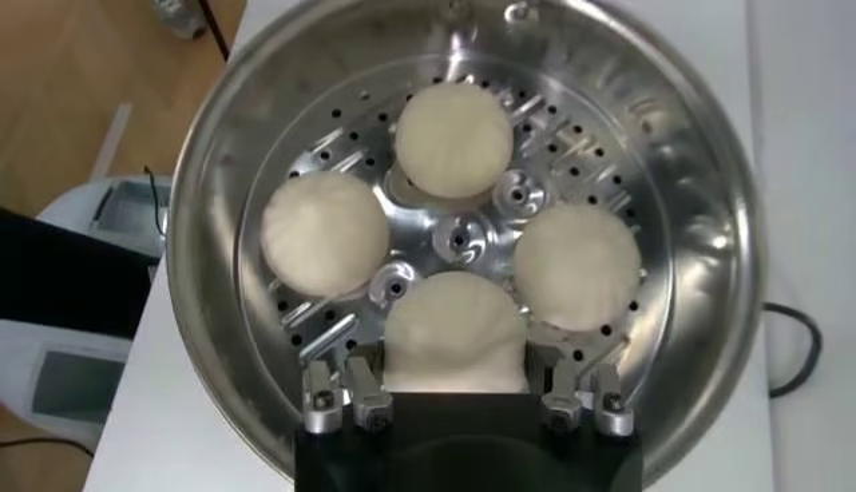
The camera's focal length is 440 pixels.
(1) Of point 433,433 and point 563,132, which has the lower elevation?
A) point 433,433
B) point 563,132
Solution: B
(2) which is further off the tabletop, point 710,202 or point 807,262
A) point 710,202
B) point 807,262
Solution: A
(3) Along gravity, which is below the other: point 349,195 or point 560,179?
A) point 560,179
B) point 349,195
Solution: A
